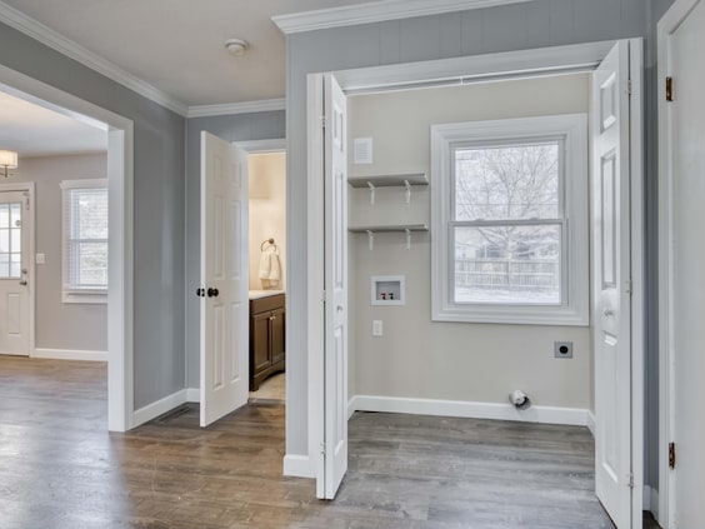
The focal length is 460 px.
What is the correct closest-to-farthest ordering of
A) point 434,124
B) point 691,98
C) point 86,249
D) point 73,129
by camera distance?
1. point 691,98
2. point 434,124
3. point 73,129
4. point 86,249

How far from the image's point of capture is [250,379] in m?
4.30

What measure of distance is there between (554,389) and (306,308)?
206cm

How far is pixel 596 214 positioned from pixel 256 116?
284 cm

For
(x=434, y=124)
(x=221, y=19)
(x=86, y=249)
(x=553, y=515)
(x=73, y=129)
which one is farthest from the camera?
(x=86, y=249)

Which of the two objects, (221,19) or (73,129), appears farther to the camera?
(73,129)

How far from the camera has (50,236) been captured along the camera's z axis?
6027mm

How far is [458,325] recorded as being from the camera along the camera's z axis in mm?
3579

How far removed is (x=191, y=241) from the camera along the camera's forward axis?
407cm

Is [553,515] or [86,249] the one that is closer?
[553,515]

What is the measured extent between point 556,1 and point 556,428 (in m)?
2.72

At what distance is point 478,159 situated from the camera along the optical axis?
358 centimetres

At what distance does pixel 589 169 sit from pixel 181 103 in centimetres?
330

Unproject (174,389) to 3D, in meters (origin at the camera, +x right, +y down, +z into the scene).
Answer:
(-1.51, 1.06, 3.93)

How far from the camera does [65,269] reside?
5942 mm

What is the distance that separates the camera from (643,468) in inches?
80.2

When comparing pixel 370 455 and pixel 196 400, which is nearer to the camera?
pixel 370 455

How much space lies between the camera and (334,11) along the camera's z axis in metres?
2.47

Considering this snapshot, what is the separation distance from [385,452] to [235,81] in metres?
2.84

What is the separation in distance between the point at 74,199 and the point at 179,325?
3.16 metres

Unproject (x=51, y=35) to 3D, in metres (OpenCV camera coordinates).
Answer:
(-1.78, -1.35, 2.75)

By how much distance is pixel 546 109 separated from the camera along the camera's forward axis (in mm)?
3412

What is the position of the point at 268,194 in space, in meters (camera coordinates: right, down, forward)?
(-1.03, -0.85, 5.64)
